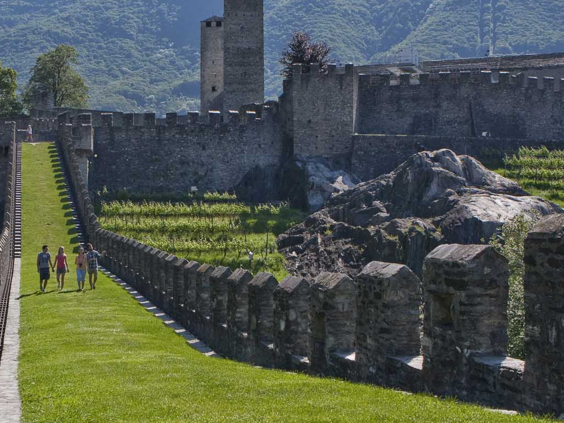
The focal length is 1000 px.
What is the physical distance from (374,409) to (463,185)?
37.3 meters

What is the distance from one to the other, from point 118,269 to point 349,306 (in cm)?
2209

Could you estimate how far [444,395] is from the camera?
967 cm

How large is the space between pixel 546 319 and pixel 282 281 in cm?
604

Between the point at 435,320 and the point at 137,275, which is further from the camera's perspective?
the point at 137,275

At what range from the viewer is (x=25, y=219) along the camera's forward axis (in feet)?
131

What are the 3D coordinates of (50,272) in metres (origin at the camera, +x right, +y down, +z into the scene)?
(-6.91, 1.81, 29.36)

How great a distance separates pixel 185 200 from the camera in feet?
171

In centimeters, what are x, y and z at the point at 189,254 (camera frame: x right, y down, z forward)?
(-360, 166, 3846)

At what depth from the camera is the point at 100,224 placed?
41.7 meters

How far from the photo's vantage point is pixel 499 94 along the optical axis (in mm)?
60180

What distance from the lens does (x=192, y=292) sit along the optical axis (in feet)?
67.0

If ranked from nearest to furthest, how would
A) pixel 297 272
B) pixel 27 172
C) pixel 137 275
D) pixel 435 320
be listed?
pixel 435 320 < pixel 137 275 < pixel 297 272 < pixel 27 172

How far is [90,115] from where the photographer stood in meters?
55.1

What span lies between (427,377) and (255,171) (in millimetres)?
46174

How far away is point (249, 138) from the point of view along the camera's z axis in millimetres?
56082

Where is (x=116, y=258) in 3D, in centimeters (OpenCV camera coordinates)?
(-568, 162, 3400)

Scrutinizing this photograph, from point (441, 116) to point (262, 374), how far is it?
4888cm

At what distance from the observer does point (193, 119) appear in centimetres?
5538

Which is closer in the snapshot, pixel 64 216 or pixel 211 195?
pixel 64 216

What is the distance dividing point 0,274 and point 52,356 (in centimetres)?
1168

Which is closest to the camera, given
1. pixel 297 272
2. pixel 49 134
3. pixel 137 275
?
pixel 137 275

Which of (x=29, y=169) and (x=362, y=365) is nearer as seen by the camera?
(x=362, y=365)
